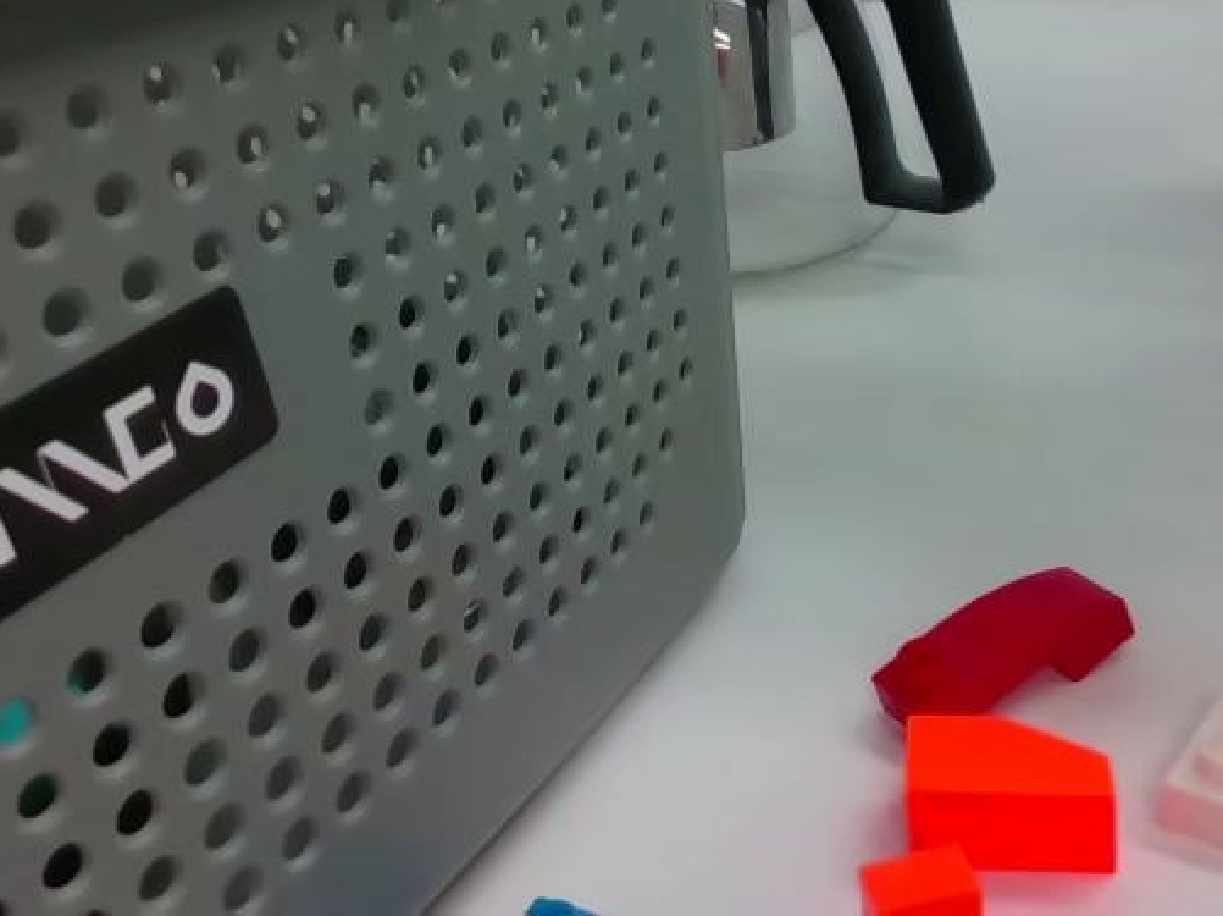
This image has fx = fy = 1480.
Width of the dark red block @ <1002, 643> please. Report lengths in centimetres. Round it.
2
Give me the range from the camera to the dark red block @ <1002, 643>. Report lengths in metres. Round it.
0.27
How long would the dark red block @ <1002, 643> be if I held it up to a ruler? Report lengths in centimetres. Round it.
5
